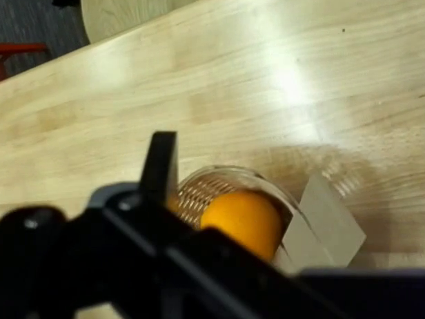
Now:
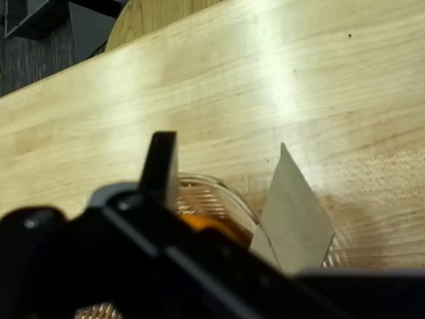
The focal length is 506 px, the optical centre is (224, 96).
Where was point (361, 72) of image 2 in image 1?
[357, 62]
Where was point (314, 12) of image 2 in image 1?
[309, 6]
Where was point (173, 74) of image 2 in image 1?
[184, 61]
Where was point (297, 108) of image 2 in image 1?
[305, 93]
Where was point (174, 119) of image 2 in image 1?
[193, 100]
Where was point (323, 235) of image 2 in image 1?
[355, 233]
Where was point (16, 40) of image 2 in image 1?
out of view
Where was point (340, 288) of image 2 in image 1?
on the gripper
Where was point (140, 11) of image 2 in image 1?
out of view
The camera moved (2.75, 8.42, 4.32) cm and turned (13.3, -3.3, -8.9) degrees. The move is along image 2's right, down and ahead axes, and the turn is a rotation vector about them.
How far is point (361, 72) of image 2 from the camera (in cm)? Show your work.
Match in image 1: (357, 62)
Lens distortion: small
Without the rotation = (357, 62) rotated by (-13.3, 3.3, 8.9) degrees = (386, 205)
Parallax in y = 205 - 72 = 133 px
Pixels from centre = 205 - 96 = 109 px
Depth = (focal length × move down - pixels from centre × move ahead) / parallax = (506 × 8.42 - 109 × 4.32) / 133 = (4260.52 - 470.88) / 133 = 3789.64 / 133 = 28.5 cm
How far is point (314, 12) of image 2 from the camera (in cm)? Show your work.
Match in image 1: (309, 6)
Lens distortion: small
Without the rotation = (309, 6) rotated by (-13.3, 3.3, 8.9) degrees = (342, 140)
Parallax in y = 140 - 12 = 128 px
Pixels from centre = 140 - 96 = 44 px
Depth = (focal length × move down - pixels from centre × move ahead) / parallax = (506 × 8.42 - 44 × 4.32) / 128 = (4260.52 - 190.08) / 128 = 4070.44 / 128 = 31.8 cm
